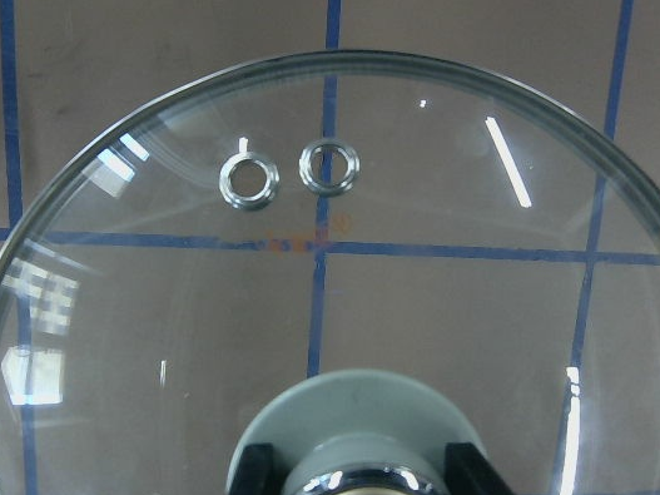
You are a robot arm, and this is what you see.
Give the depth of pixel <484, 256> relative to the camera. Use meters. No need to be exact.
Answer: About 0.46m from the camera.
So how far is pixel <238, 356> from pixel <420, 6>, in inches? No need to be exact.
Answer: Estimated: 12in.
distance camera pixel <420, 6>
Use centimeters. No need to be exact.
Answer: I'd say 45cm.
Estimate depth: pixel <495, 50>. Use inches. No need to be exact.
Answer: The camera is 18in from pixel <495, 50>.
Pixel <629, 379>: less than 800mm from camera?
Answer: Yes
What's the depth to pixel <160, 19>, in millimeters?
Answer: Close to 426mm.
